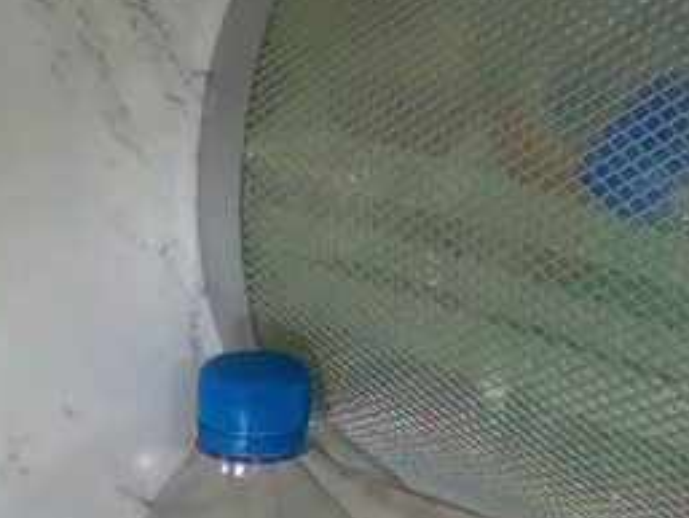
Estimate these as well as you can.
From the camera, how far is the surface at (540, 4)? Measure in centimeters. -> ~23.4 centimeters
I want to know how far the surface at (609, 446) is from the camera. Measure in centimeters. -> ~23.0 centimeters
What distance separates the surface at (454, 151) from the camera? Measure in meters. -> ~0.241 meters
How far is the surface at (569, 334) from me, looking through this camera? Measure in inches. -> ~8.9 inches
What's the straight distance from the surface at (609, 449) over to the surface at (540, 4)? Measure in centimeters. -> ~9.8 centimeters
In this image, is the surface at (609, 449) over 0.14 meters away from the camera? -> Yep
